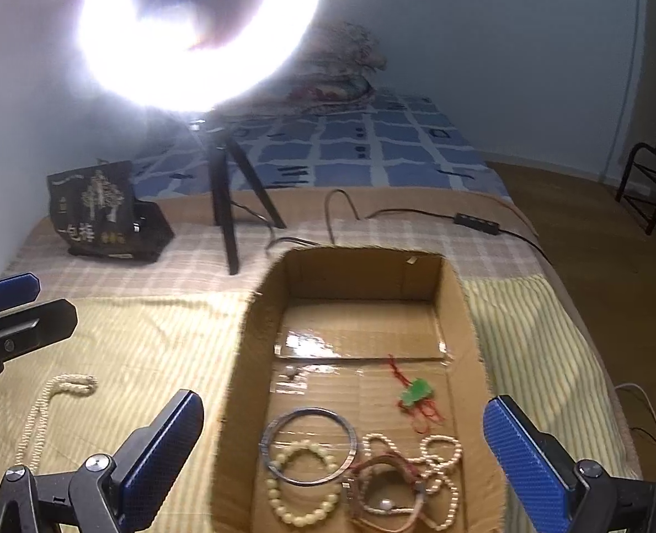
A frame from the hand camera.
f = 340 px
Prompt: Which one's nearer, the cardboard box @ 316,346 or the spot at pixel 365,61?
Response: The cardboard box @ 316,346.

Prompt: Tell me the distance from the viewpoint to the spot at pixel 478,34.
Response: 119.8cm.

Prompt: As seen in the photo, which lies farther from the camera: the spot at pixel 383,229 or the spot at pixel 462,184?
Response: The spot at pixel 462,184.

Prompt: Of the two, the spot at pixel 507,127 and the spot at pixel 300,173, which one is farther back?
Response: The spot at pixel 507,127.

Prompt: Need depth of the spot at pixel 539,73 from the camera.
Response: 125.3cm.

